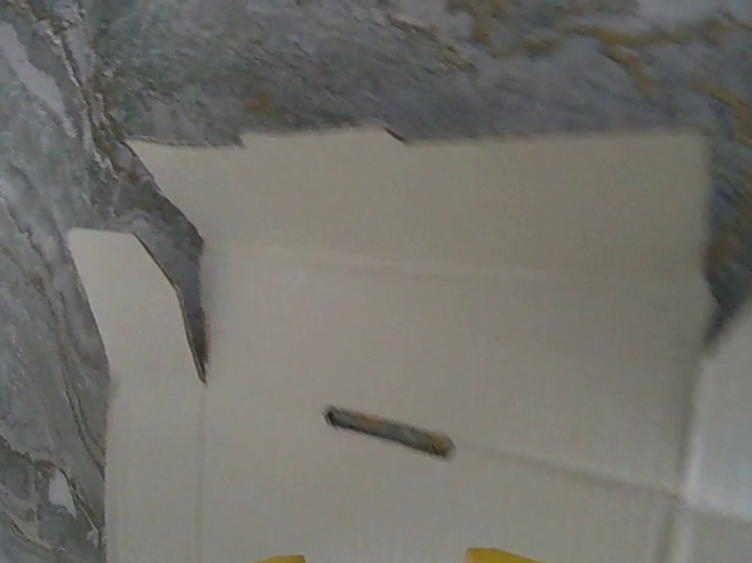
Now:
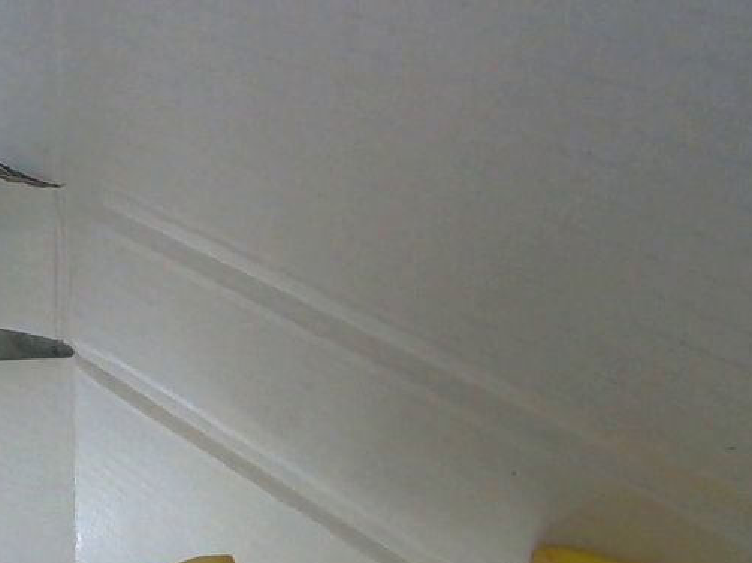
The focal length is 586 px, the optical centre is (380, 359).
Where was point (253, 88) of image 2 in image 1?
[35, 445]
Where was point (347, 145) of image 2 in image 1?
[59, 465]
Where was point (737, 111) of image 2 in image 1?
[127, 458]
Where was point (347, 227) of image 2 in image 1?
[63, 493]
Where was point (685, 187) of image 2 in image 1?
[124, 479]
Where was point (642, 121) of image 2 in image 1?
[112, 460]
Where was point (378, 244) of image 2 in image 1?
[71, 499]
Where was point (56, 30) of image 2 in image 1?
out of view
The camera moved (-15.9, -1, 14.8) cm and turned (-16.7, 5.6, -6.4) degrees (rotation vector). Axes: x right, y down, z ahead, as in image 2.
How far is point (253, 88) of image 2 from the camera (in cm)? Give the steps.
Same point in image 1: (35, 445)
Lens distortion: small
With the camera's turn undone = (35, 445) rotated by (16.7, -5.6, 6.4) degrees = (-49, 228)
Parallax in x = -49 − 253 = -302 px
Pixels from centre = -49 − 380 = -429 px
Depth = (focal length × move right − pixels from centre × move ahead) / parallax = (586 × (-15.9) − (-429) × 14.8) / (-302) = (-9317.4 − (-6349.2)) / (-302) = -2968.2 / (-302) = 9.8 cm
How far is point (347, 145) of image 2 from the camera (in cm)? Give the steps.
Same point in image 1: (59, 465)
Lens distortion: small
With the camera's turn undone = (59, 465) rotated by (16.7, -5.6, 6.4) degrees = (-20, 252)
Parallax in x = -20 − 347 = -367 px
Pixels from centre = -20 − 380 = -400 px
Depth = (focal length × move right − pixels from centre × move ahead) / parallax = (586 × (-15.9) − (-400) × 14.8) / (-367) = (-9317.4 − (-5920)) / (-367) = -3397.4 / (-367) = 9.3 cm
